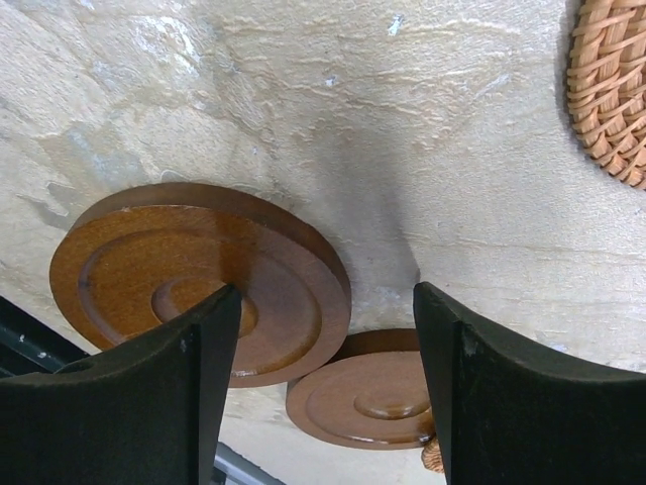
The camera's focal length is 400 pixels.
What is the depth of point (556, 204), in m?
0.126
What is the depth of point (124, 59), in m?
0.097
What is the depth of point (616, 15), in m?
0.085
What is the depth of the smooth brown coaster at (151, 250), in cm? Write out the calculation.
True span ≈ 10.0 cm
Edge pixels: (64, 239), (348, 321)
Apparent span = sqrt((348 - 64)^2 + (321 - 239)^2) = 296 px
Distance = focal length * true span / apparent span = 400 * 10.0 / 296 = 13.5 cm
